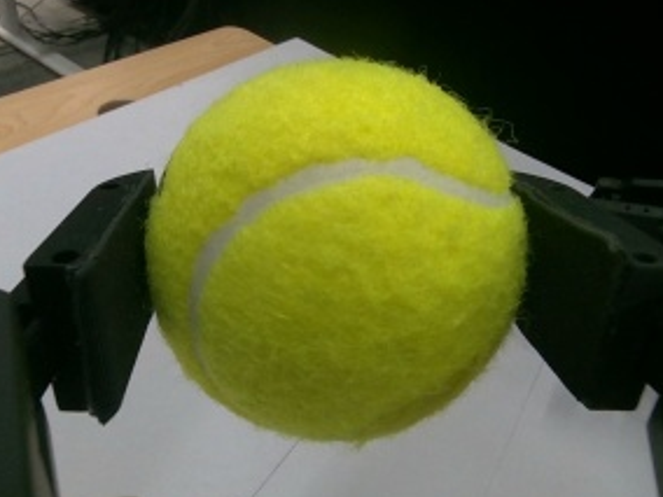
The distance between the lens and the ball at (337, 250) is 7 cm.
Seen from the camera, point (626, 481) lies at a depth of 30 cm.
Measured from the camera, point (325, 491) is 25 cm away.
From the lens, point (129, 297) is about 9 cm away.
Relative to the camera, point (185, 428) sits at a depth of 25 cm.
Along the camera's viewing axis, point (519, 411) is 32 cm out.
